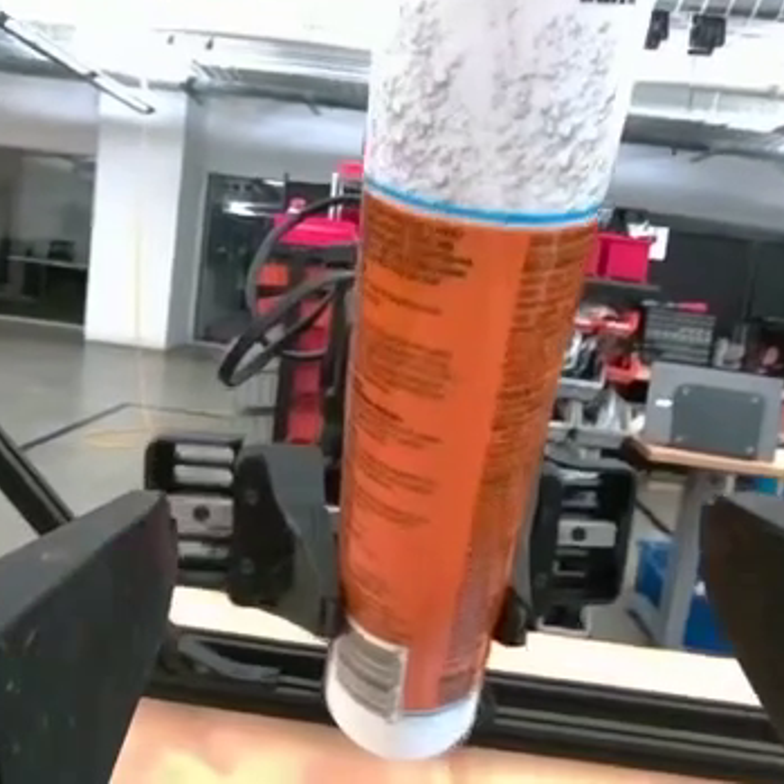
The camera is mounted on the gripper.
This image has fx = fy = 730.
Give your best guess for how wide the label seen at <470, 281> is. Answer in m. No need to be exact. Digits only.
=> 0.04
How far is the label seen at <470, 281> from where the picture was taken, in m? No need to be exact. Digits only.
=> 0.14
